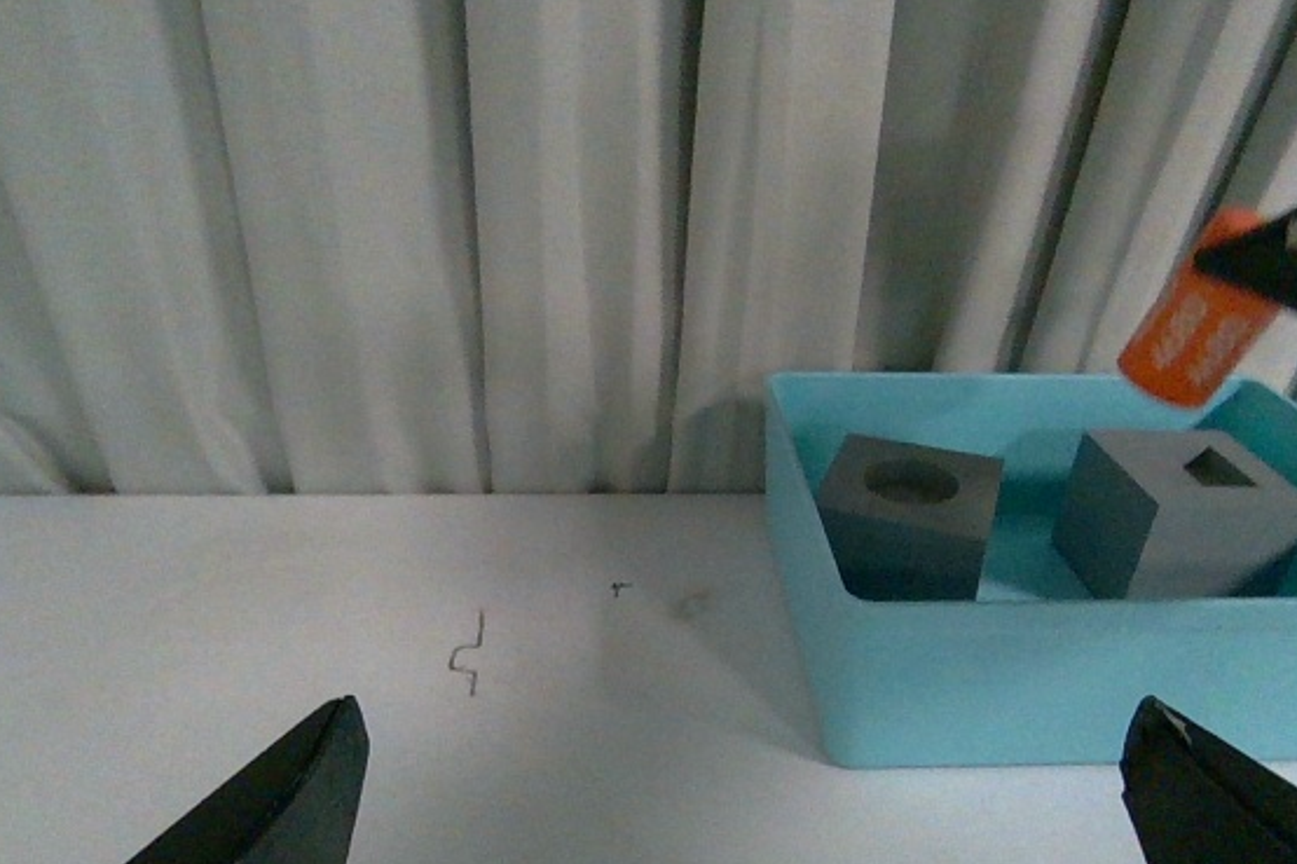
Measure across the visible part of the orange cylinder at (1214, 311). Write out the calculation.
Physical span ≈ 3.8 cm
Edge pixels: (1171, 283), (1255, 339)
Span in pixels = √((1255 - 1171)² + (339 - 283)²) = 101 px
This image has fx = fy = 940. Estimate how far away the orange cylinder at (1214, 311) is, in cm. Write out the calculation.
Distance from the camera = focal length · physical span / span in pixels = 940 · 3.8 / 101 = 35.4 cm
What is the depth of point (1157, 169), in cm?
52.4
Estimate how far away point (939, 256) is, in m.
0.567
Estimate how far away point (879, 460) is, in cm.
51.2
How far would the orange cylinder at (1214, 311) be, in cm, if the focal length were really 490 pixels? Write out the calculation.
Distance from the camera = focal length · physical span / span in pixels = 490 · 3.8 / 101 = 18.4 cm
